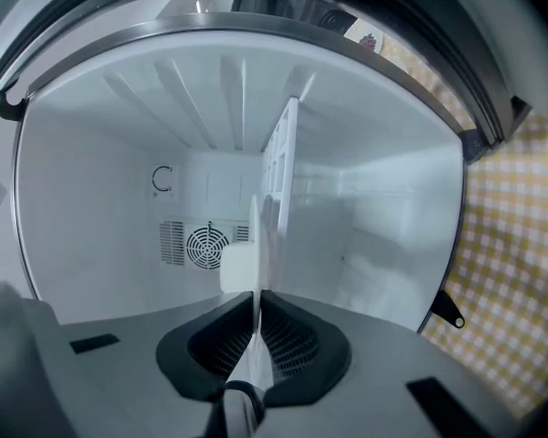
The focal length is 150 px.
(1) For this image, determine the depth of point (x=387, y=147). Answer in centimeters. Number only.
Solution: 15.0
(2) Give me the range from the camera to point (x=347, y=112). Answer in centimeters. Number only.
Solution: 10.1
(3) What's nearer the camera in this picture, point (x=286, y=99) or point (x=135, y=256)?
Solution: point (x=286, y=99)
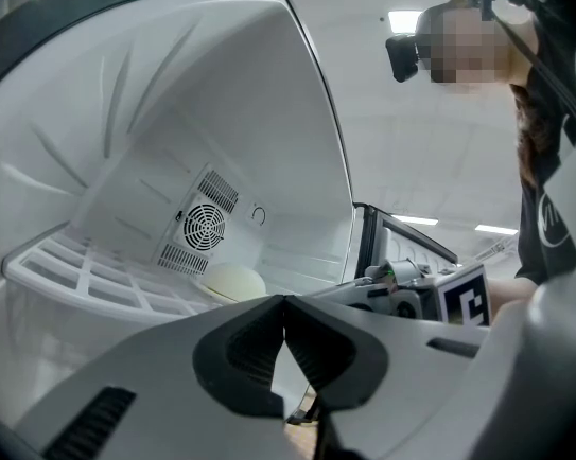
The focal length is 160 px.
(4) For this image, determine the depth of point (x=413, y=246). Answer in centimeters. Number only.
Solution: 35.1
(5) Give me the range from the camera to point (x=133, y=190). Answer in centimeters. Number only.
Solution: 15.5
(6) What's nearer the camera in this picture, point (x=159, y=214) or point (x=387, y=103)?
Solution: point (x=159, y=214)
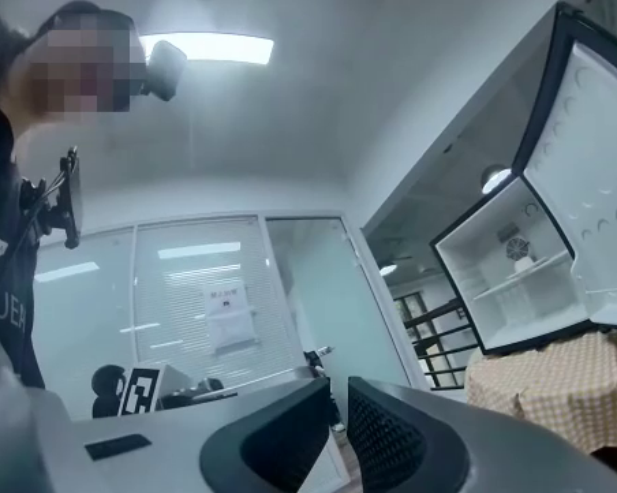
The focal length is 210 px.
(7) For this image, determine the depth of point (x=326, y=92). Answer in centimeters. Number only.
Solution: 207.3
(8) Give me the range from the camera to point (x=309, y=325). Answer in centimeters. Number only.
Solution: 165.3
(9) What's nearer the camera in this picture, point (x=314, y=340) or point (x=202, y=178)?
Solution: point (x=314, y=340)
